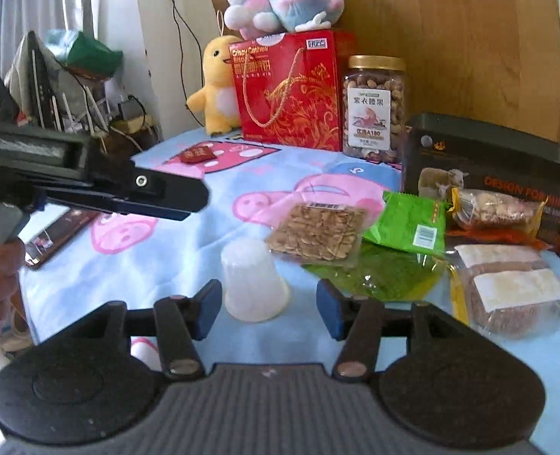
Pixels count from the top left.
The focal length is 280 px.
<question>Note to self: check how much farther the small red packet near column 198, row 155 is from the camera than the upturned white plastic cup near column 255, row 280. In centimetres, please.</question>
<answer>30.7 cm</answer>
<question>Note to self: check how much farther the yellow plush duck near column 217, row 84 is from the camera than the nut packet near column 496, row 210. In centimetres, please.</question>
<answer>34.0 cm</answer>
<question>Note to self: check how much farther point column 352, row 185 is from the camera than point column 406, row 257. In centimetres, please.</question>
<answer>12.8 cm</answer>
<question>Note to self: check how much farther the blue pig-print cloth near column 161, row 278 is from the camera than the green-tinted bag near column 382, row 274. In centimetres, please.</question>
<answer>3.8 cm</answer>
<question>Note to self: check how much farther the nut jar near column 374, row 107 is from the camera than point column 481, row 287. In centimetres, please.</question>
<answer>21.6 cm</answer>
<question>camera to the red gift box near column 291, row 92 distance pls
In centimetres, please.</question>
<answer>42.3 cm</answer>
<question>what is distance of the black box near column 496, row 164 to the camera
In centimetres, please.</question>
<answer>19.1 cm</answer>
